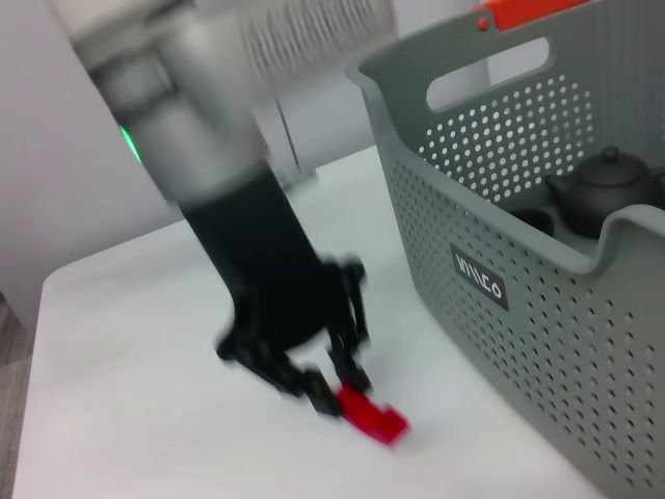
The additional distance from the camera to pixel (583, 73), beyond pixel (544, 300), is 22.2cm.
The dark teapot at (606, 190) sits 49.5cm from the camera.
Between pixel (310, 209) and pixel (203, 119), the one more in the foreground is pixel (203, 119).
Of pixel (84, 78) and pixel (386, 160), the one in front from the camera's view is pixel (386, 160).
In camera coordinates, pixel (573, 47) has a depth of 50.7cm.
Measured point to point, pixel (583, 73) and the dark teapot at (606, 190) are 10.2cm apart.
